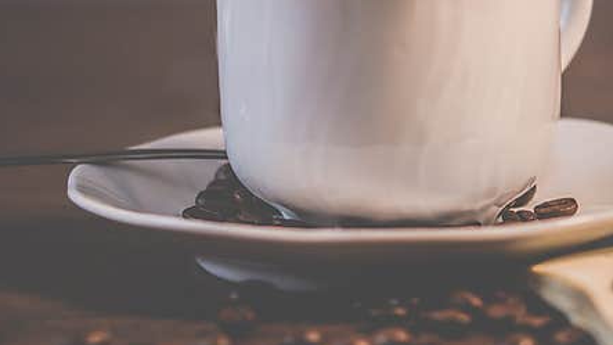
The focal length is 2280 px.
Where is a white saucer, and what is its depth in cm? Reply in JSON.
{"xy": [317, 258], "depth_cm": 48.7}
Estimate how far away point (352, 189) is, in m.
0.510
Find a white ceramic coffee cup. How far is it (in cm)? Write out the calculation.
Pixel: (395, 57)
Endpoints: (220, 82), (583, 32)
Apparent span = sqrt((583 - 220)^2 + (82 - 32)^2) = 366 px
Physical span: about 8.2 cm
Depth = focal length * physical span / apparent span = 2280 * 8.2 / 366 = 51.1 cm
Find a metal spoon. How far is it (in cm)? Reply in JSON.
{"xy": [65, 158], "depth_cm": 55.7}
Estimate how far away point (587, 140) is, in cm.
59.3
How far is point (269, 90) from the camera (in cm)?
51.5
